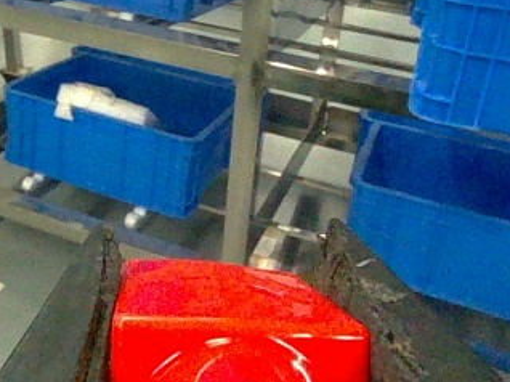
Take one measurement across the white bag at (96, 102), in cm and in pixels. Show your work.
Physical size ≈ 17.3 cm
Edge pixels: (57, 99), (148, 108)
Size in the image = √((148 - 57)² + (108 - 99)²) = 91 px
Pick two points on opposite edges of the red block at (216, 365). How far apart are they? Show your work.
Physical size ≈ 2.8 cm
Edge pixels: (111, 365), (369, 365)
Size in the image = 369 - 111 = 258 px
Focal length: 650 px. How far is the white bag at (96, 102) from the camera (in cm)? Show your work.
Depth = focal length · physical size / size in the image = 650 · 17.3 / 91 = 123.6 cm
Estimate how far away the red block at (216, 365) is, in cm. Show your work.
Depth = focal length · physical size / size in the image = 650 · 2.8 / 258 = 7.1 cm
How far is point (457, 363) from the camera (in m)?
0.072
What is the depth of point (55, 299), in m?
0.084
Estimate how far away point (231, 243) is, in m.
1.027
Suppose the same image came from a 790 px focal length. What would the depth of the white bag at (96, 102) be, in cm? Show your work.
Depth = focal length · physical size / size in the image = 790 · 17.3 / 91 = 150.2 cm
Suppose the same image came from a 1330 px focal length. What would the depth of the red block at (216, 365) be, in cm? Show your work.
Depth = focal length · physical size / size in the image = 1330 · 2.8 / 258 = 14.4 cm
